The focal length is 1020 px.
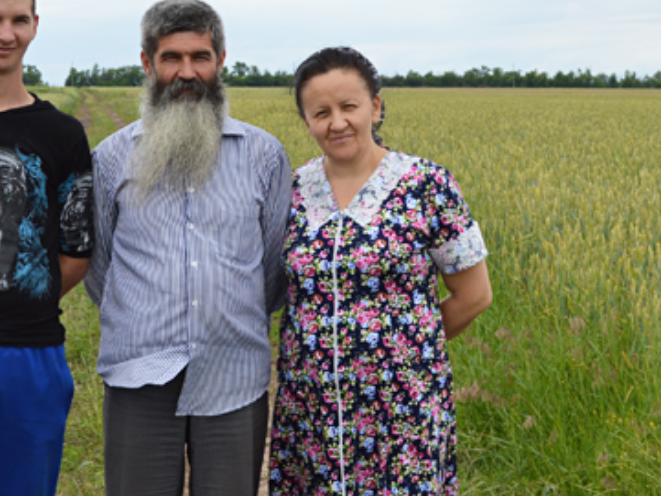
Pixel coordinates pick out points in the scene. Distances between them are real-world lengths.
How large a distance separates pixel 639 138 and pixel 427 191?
18863 millimetres

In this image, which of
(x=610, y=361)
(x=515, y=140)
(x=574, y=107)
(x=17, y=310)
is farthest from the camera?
(x=574, y=107)

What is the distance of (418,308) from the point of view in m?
3.21

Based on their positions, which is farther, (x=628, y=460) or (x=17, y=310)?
(x=628, y=460)

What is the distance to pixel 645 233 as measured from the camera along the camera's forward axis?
24.4 ft

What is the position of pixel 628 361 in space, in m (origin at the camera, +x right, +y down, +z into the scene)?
(1.39, 0.54, 5.14)

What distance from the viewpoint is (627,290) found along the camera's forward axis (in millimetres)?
6039

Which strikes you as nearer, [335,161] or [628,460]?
[335,161]

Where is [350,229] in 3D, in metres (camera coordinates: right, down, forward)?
(0.05, -0.06, 3.17)

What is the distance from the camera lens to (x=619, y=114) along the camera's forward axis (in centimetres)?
3523

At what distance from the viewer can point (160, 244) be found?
3.15 meters

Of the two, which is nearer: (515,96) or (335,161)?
(335,161)

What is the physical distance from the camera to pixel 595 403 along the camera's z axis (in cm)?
504

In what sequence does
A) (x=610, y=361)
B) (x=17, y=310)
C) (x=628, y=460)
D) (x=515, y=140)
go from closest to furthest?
(x=17, y=310) → (x=628, y=460) → (x=610, y=361) → (x=515, y=140)

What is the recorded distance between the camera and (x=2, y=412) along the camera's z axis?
9.98ft

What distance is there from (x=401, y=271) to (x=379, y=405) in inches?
16.3

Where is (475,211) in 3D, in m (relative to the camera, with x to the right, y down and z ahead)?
(1.28, -0.34, 9.63)

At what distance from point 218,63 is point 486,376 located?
3099 mm

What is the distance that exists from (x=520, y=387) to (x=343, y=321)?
2.50 m

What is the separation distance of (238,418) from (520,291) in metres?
4.12

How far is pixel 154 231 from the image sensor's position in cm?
316

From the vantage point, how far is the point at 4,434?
10.0 ft

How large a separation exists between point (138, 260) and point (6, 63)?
2.43ft
